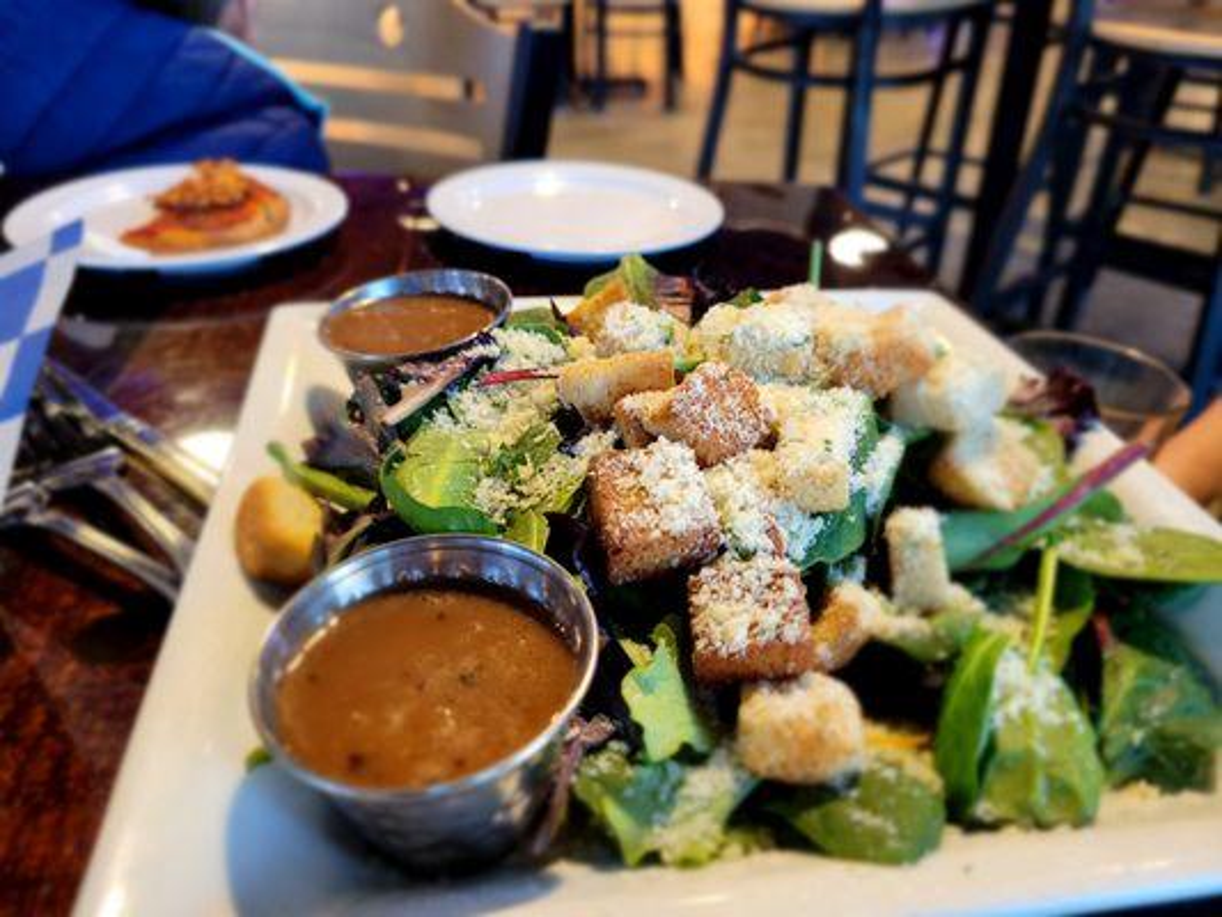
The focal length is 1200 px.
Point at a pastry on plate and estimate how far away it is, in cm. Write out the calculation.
Position in the image: (212, 212)
Endpoints: (124, 232), (283, 196)
Apparent size = sqrt((283 - 124)^2 + (232 - 196)^2) = 163 px
Physical size ≈ 7.3 cm
Depth = focal length * physical size / apparent size = 1200 * 7.3 / 163 = 53.7 cm
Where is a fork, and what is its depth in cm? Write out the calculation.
Position in the image: (99, 477)
Endpoints: (28, 416), (189, 555)
Apparent size = sqrt((189 - 28)^2 + (555 - 416)^2) = 213 px
Physical size ≈ 6.5 cm
Depth = focal length * physical size / apparent size = 1200 * 6.5 / 213 = 36.6 cm
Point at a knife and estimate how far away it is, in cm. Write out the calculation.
Position in the image: (131, 434)
Endpoints: (44, 370), (214, 491)
Apparent size = sqrt((214 - 44)^2 + (491 - 370)^2) = 209 px
Physical size ≈ 6.7 cm
Depth = focal length * physical size / apparent size = 1200 * 6.7 / 209 = 38.5 cm
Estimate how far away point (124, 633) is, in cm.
33.2
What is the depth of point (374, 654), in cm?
28.5
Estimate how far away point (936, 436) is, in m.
0.347
